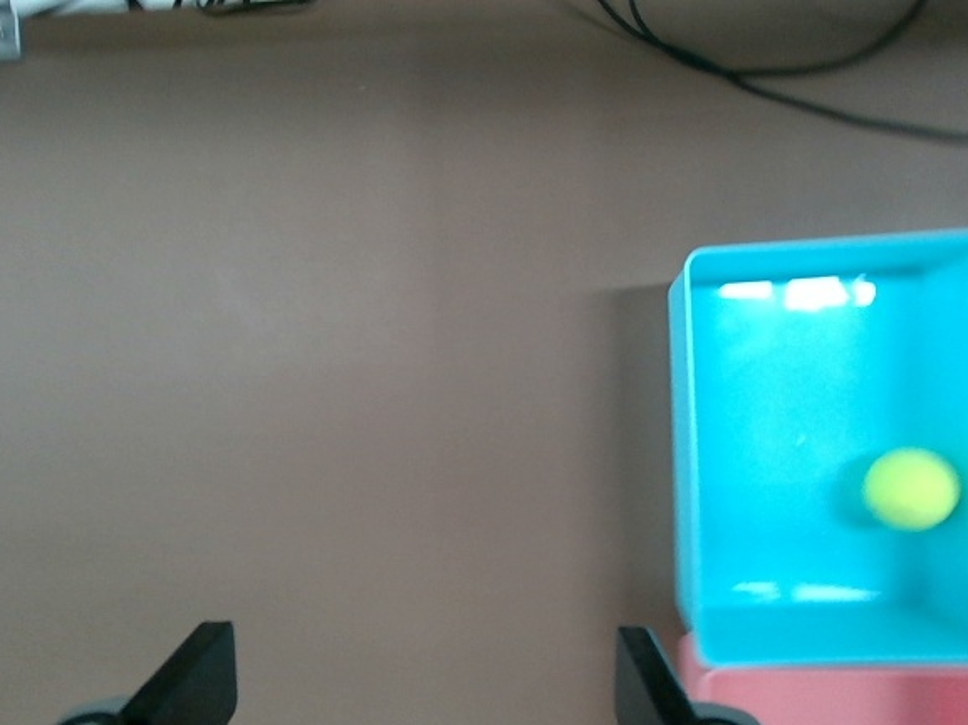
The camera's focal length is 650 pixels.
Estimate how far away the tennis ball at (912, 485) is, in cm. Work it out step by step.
Real size ≈ 6.8 cm
Edges: (893, 526), (930, 451)
Size in the image = √((930 - 893)² + (526 - 451)²) = 84 px
Distance from the camera = focal length · real size / size in the image = 650 · 6.8 / 84 = 52.6 cm
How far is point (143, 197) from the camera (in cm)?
60.5
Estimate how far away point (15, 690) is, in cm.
63.3
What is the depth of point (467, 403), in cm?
59.1
